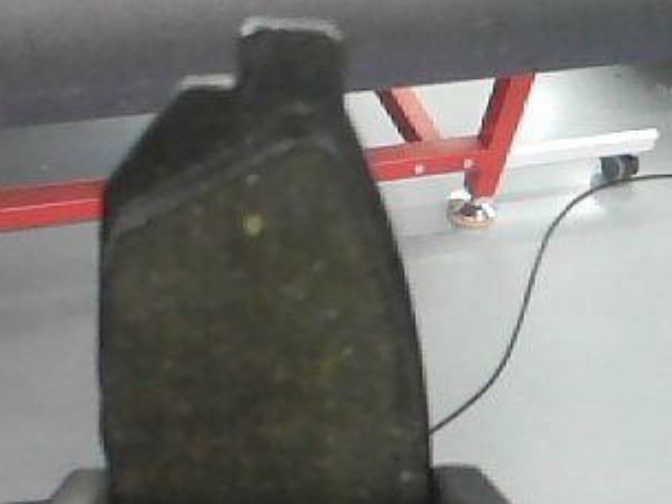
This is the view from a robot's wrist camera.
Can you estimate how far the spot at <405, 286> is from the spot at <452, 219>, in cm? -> 174
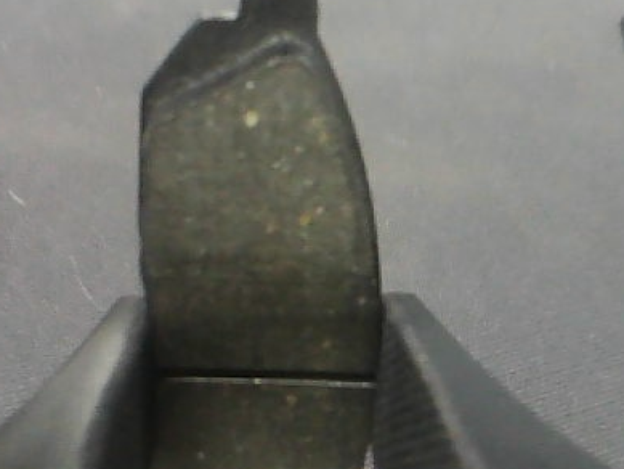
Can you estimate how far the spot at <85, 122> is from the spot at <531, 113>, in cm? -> 27
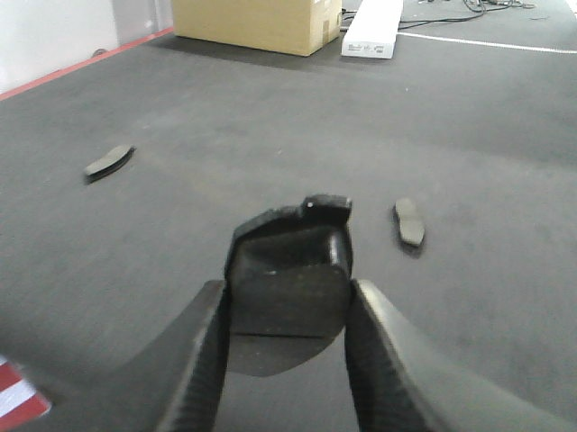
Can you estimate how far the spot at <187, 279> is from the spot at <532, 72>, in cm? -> 107
